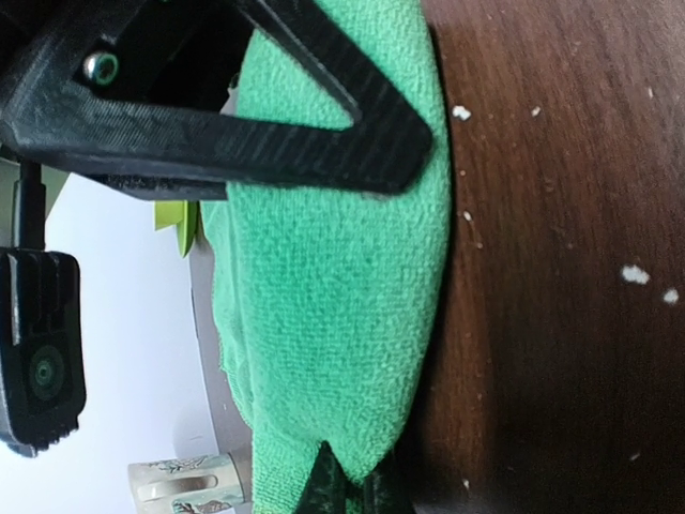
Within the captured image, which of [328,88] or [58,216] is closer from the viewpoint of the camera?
[328,88]

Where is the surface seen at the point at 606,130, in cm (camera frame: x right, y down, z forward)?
(4.2, -2.3, 4.7)

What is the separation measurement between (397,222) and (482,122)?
0.029m

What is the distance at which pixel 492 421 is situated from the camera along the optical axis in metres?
0.072

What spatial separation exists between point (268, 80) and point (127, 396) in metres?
0.574

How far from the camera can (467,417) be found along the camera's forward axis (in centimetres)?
7.9

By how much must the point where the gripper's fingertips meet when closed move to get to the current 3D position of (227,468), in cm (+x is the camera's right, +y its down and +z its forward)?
(-15.8, 19.9, 29.4)

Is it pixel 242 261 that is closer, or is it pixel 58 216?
pixel 242 261

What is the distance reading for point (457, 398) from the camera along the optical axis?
0.267ft

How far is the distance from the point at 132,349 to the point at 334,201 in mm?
550

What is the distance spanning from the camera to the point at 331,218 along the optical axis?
6.9 cm

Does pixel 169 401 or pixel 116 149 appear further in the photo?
pixel 169 401

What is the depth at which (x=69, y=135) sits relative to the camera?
0.042m

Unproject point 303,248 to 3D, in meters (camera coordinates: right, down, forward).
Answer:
(-0.010, -0.004, 0.070)

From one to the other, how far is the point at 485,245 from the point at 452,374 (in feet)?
0.106

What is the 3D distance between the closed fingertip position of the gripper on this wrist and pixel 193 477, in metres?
0.380

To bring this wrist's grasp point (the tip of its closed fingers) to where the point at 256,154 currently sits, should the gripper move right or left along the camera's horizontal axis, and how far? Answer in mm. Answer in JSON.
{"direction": "left", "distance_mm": 16}

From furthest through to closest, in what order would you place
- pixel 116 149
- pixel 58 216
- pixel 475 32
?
pixel 58 216 > pixel 475 32 > pixel 116 149

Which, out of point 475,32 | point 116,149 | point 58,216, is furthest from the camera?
point 58,216

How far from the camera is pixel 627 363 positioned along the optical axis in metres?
0.047

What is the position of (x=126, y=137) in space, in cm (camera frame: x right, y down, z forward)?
(-3.5, -2.0, 4.6)

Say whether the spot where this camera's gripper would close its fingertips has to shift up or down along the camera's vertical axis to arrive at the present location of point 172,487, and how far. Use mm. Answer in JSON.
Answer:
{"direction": "down", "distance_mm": 205}

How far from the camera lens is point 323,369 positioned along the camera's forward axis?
0.074 m

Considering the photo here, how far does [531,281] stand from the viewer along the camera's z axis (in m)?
0.063

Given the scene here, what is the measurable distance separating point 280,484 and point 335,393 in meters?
0.035

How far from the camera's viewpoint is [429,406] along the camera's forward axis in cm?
9.0
